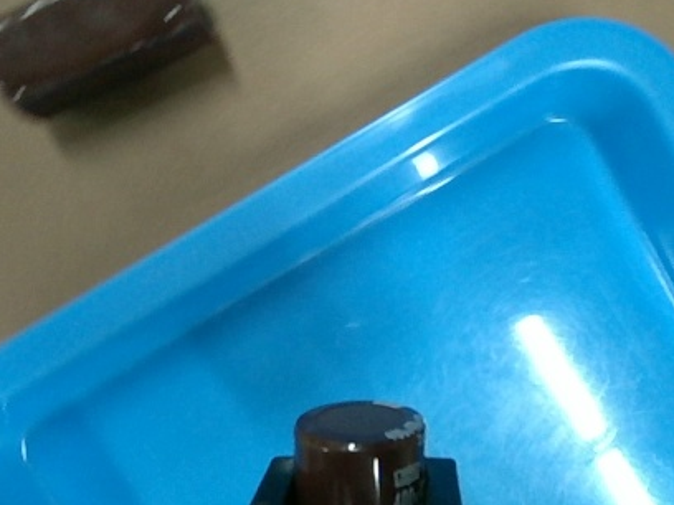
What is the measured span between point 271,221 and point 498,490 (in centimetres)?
12.0

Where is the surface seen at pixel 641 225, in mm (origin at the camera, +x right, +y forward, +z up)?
(100, 202, 9)

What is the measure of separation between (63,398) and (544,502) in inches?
6.43

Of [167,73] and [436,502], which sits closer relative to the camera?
[436,502]

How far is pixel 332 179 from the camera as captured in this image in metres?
0.179

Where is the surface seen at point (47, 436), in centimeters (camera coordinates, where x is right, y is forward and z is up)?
(-9.5, 21.8, -6.1)

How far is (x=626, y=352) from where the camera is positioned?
206mm

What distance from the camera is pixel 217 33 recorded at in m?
0.211

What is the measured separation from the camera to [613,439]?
208mm

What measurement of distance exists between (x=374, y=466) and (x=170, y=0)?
13.8 centimetres

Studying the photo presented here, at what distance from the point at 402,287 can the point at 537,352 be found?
0.165ft

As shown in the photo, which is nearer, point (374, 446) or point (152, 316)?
point (374, 446)

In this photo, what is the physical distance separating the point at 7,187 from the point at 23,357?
0.204 ft

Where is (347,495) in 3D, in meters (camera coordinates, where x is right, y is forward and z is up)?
(0.002, 0.129, -0.050)

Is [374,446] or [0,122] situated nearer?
[374,446]

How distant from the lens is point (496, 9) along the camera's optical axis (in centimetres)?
20.4

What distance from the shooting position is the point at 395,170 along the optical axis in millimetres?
182

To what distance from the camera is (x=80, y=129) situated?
0.707ft

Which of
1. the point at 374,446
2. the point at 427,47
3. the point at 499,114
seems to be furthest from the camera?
the point at 427,47

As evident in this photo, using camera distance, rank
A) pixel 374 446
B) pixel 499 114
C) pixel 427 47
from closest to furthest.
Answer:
pixel 374 446 < pixel 499 114 < pixel 427 47

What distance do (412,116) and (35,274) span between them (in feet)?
0.440

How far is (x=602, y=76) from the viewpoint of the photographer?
0.578 feet

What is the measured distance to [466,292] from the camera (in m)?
0.208
